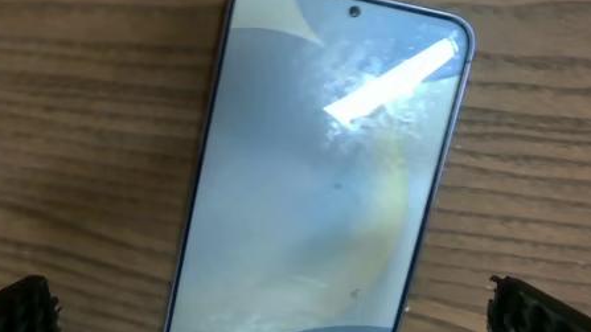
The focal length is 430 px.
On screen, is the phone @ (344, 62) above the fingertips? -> Yes.
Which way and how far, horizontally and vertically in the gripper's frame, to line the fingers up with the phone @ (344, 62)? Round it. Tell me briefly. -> It's 3 cm right and 4 cm up.
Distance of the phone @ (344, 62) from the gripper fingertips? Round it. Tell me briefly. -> The phone lies roughly 8 cm from the fingertips.
